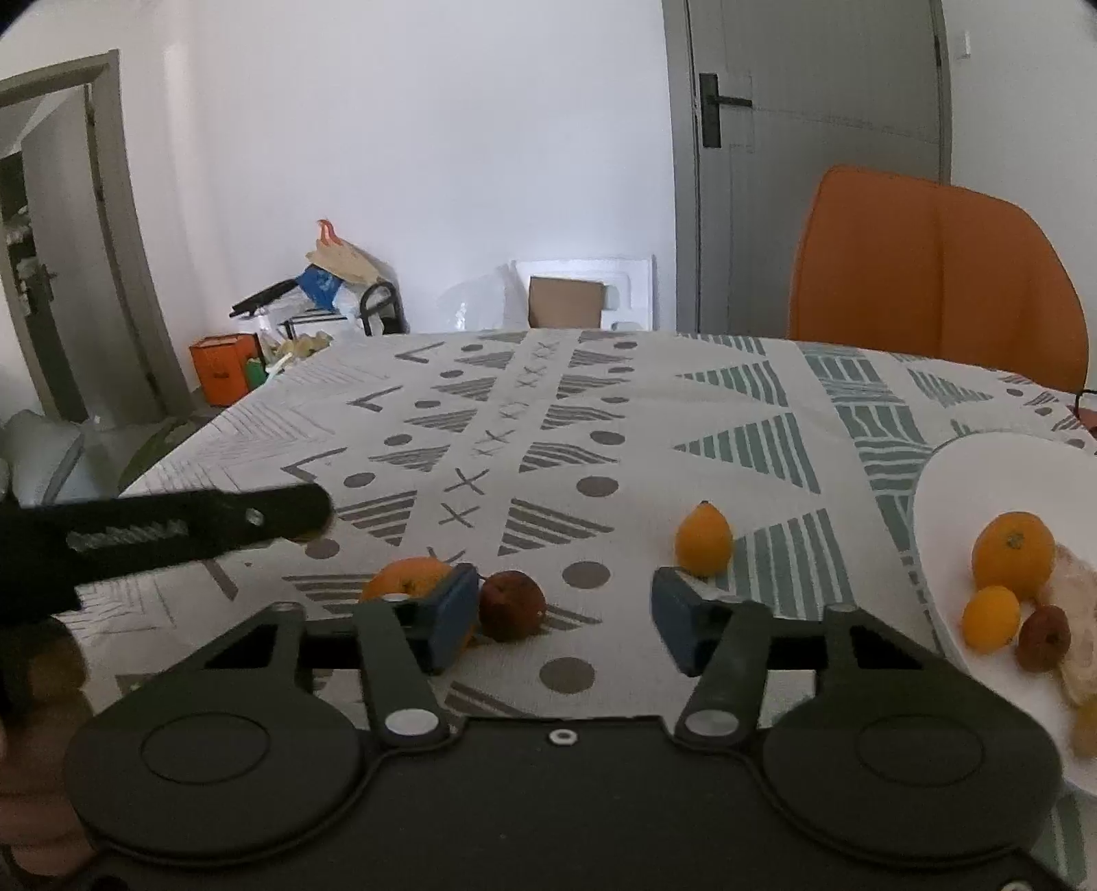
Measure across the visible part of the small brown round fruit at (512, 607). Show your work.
True size ≈ 2.6 cm
Edge pixels: (512, 571), (512, 641)
Apparent size = 641 - 571 = 70 px
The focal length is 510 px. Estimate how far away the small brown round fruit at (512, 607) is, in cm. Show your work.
Distance = focal length · true size / apparent size = 510 · 2.6 / 70 = 18.9 cm
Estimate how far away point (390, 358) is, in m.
0.426
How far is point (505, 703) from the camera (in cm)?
15.7
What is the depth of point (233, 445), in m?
0.325
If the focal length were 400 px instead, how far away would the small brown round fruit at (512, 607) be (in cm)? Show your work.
Distance = focal length · true size / apparent size = 400 · 2.6 / 70 = 14.9 cm
